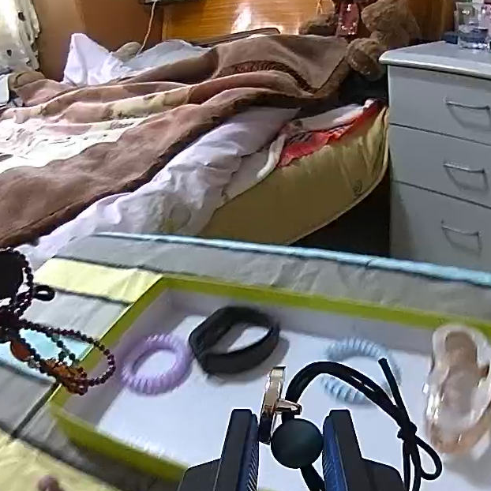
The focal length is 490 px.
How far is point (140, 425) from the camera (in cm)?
29.9
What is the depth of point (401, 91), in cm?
96.5
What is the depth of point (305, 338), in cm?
35.3
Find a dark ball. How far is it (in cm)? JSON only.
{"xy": [295, 442], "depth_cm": 11.5}
